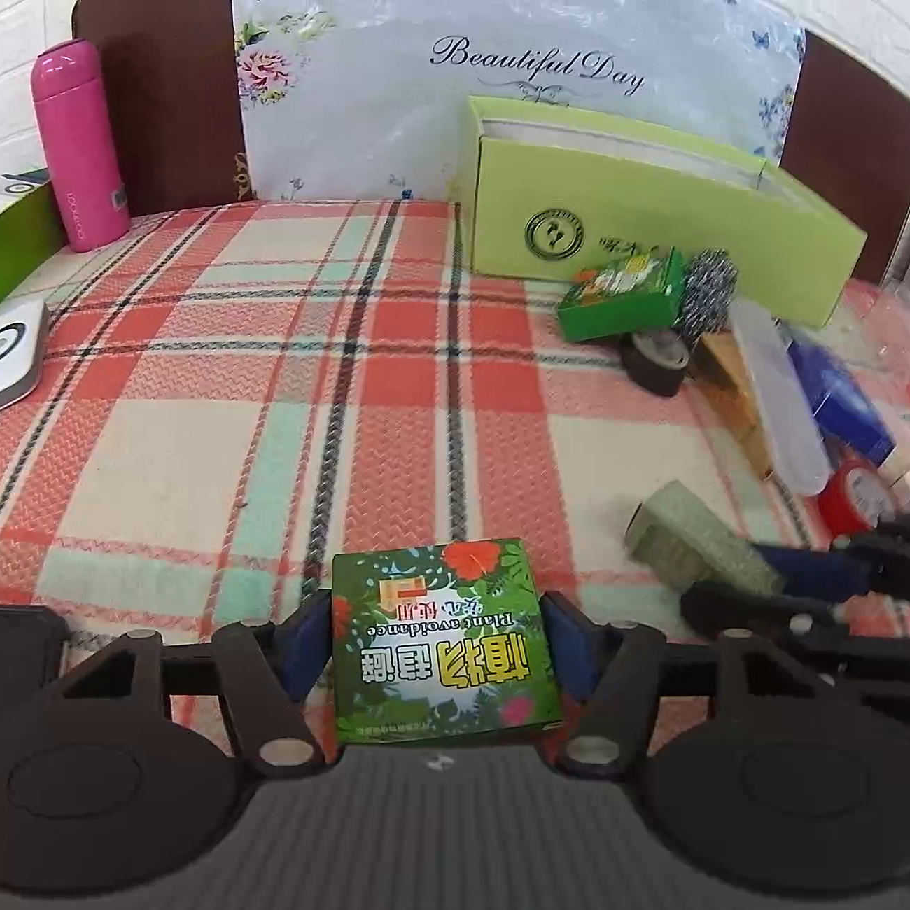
Operator: Judging by the image, how wide do you think the leafy green box at 439,640 is? No need to be exact. Don't use digits.
Robot: Six centimetres.
Operator: Give me the range from the camera to the pale green box at 560,187. No need to be exact. Don't use digits.
Robot: Twenty-five centimetres.
Operator: From where this photo was taken, how far away is the dark tape roll at 654,358? No need to be exact. Don't use digits.
Robot: Twenty-three centimetres.
